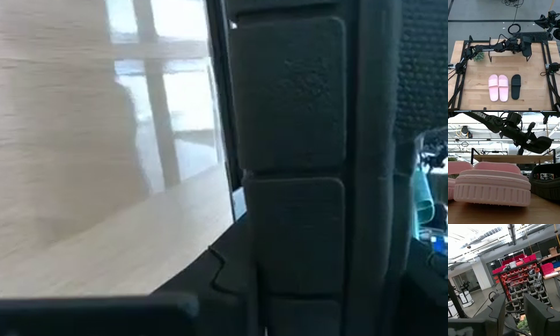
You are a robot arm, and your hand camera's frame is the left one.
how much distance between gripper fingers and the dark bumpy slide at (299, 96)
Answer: 5.7 centimeters.
